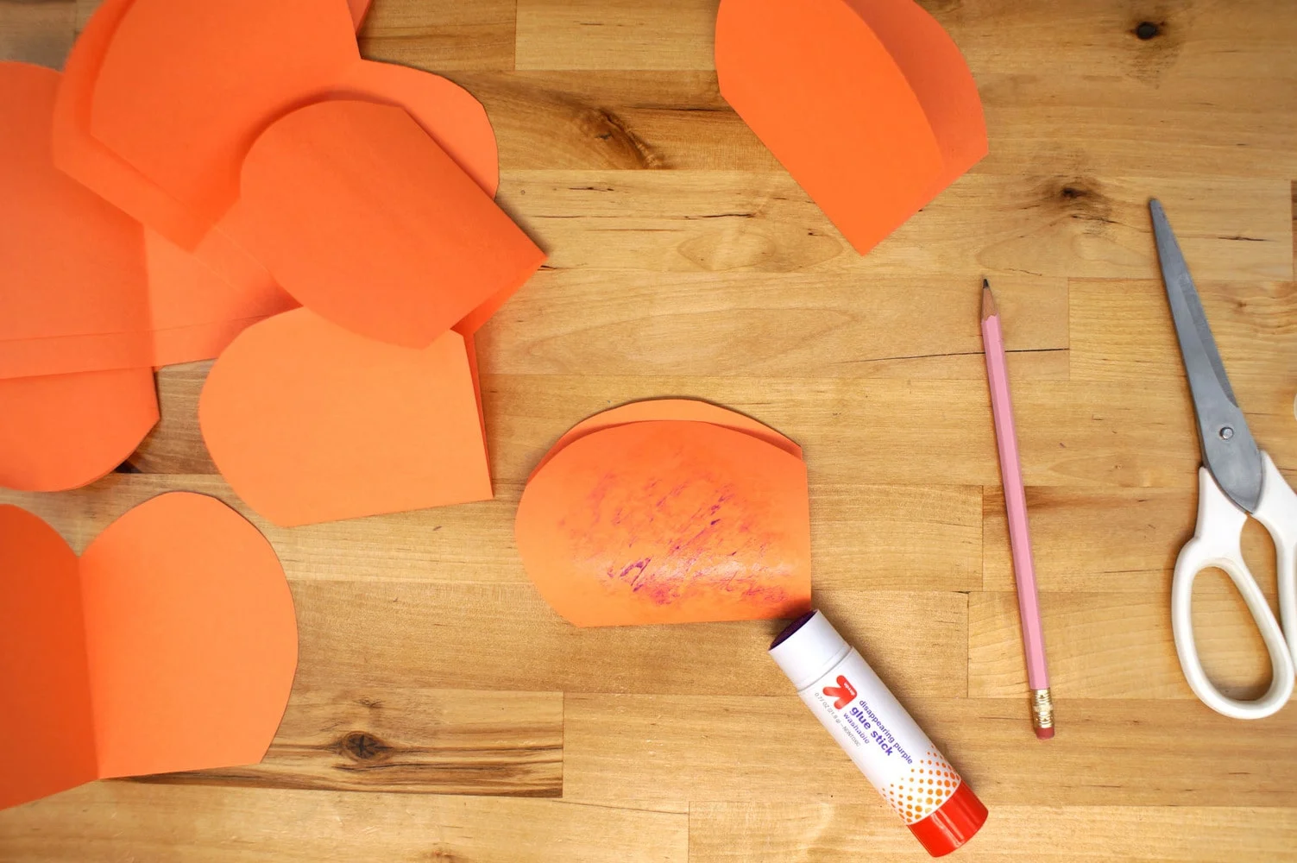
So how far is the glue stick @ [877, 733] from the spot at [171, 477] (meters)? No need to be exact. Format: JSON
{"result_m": 0.31}
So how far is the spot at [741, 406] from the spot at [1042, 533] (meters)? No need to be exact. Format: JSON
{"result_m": 0.13}
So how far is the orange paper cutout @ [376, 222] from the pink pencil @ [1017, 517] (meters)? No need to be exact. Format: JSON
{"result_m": 0.28}
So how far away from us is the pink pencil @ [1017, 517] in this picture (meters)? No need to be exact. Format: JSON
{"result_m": 0.41}
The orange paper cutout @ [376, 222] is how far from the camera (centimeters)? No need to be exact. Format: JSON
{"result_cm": 42}
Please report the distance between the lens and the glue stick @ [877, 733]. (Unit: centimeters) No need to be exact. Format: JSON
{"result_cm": 40}
